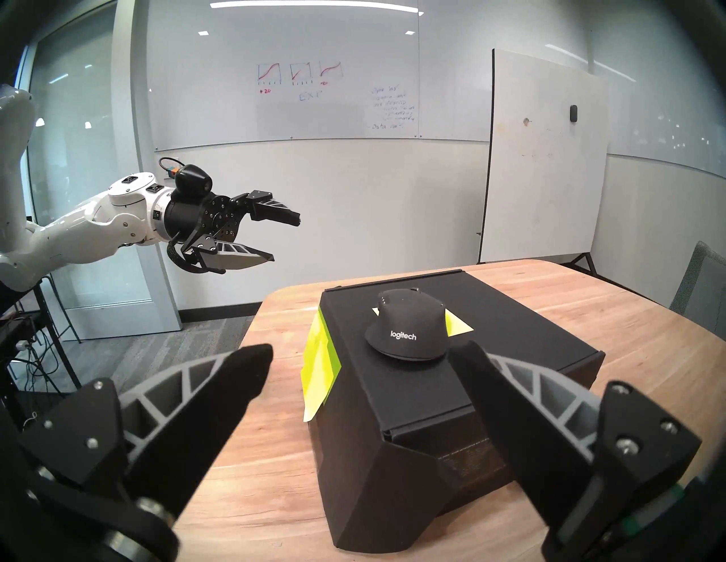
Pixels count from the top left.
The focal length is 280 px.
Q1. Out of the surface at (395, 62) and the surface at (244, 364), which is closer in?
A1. The surface at (244, 364), it seems.

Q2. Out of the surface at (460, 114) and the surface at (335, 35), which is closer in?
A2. The nearer one is the surface at (335, 35).

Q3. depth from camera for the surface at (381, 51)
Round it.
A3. The camera is 1.6 meters from the surface at (381, 51).

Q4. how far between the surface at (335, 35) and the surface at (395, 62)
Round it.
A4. Best guess: 0.4 meters.

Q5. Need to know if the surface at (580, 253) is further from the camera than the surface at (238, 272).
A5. yes

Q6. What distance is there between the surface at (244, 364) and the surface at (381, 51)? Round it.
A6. Roughly 2.1 meters.

